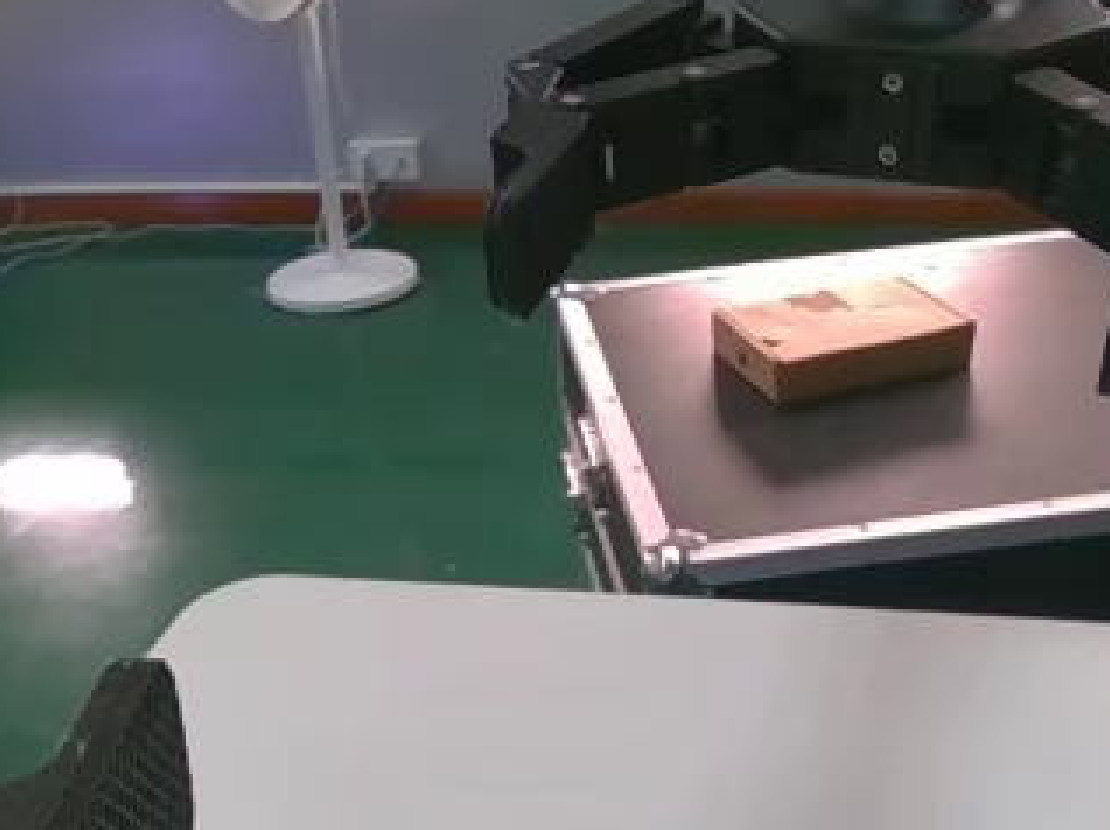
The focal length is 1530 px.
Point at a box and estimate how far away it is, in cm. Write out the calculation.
Location: (842, 341)
Opposite edges: (723, 362), (963, 316)
Size in the image = sqrt((963 - 723)^2 + (362 - 316)^2) = 244 px
Physical size ≈ 27.8 cm
Distance = focal length * physical size / size in the image = 1530 * 27.8 / 244 = 174.3 cm
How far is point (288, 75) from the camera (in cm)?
363.8
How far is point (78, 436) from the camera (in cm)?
293.0
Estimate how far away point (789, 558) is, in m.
1.410
